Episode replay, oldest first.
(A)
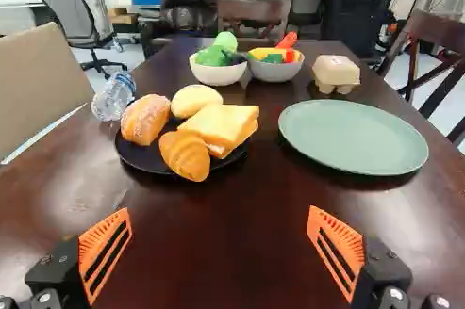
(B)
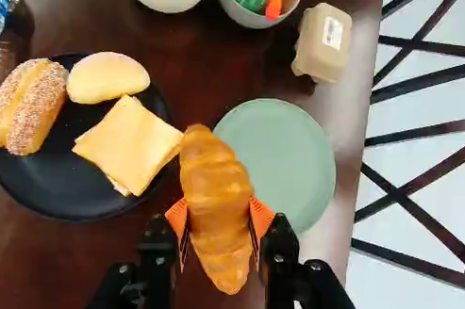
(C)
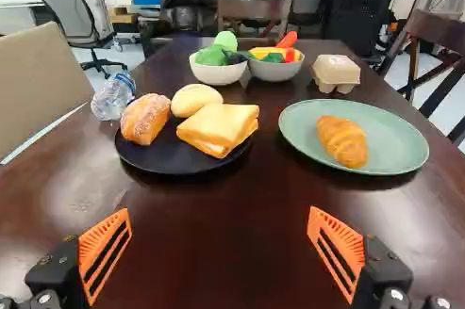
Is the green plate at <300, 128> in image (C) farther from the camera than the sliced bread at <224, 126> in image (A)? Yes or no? Yes.
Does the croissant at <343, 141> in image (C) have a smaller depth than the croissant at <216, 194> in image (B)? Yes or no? No.
